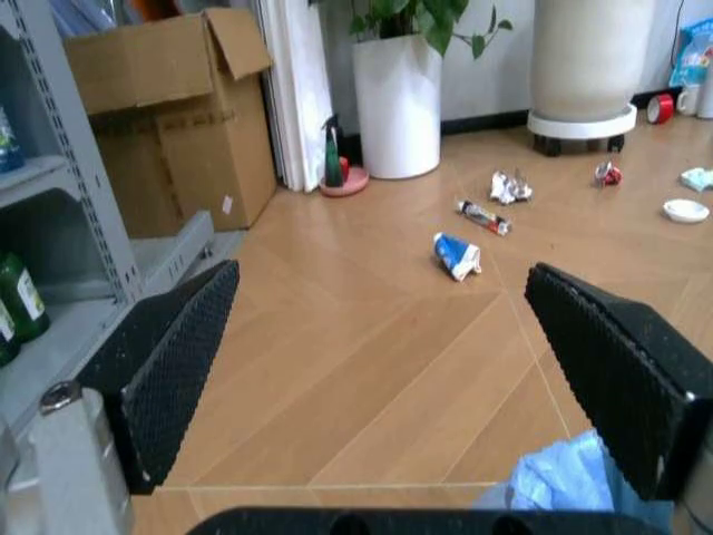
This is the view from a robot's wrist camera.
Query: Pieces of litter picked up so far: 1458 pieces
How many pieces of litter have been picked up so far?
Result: 1458 pieces
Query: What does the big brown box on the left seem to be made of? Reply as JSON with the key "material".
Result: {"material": "cardboard"}
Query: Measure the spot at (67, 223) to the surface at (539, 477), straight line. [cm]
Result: Around 100.0 centimeters
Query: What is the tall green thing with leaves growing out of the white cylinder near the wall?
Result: A potted plant
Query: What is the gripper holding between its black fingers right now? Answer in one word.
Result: Nothing
